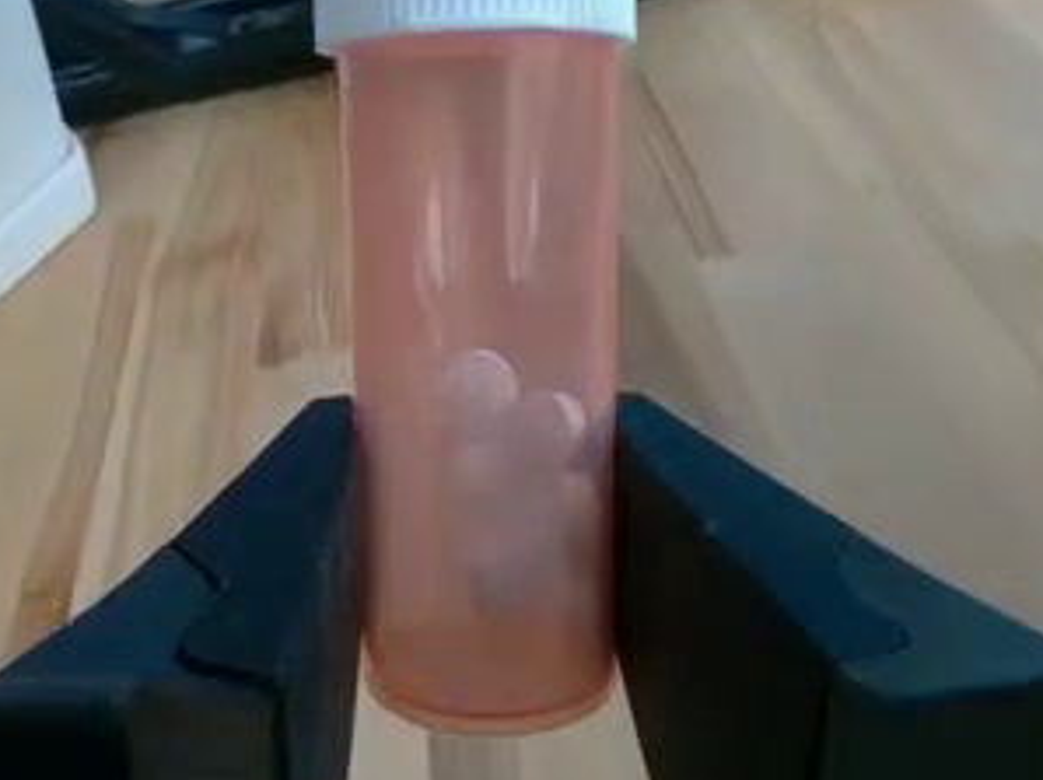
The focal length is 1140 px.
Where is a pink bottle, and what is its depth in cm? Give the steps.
Location: (477, 33)
Opposite edges: (355, 335), (617, 335)
Apparent size = 617 − 355 = 262 px
True size ≈ 2.2 cm
Distance = focal length × true size ÷ apparent size = 1140 × 2.2 ÷ 262 = 9.6 cm
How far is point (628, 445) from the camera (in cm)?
9.4
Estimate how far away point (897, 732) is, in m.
0.053
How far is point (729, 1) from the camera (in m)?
0.451
